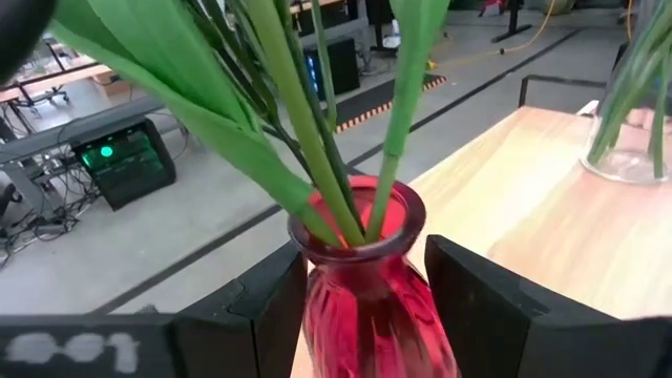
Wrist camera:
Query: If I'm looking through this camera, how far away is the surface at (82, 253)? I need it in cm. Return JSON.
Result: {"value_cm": 199}
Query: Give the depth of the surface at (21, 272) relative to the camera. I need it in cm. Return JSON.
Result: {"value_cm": 193}
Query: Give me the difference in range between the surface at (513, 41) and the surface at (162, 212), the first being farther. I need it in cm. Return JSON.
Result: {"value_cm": 160}
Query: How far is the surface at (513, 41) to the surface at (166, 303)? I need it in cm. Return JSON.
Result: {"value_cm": 422}
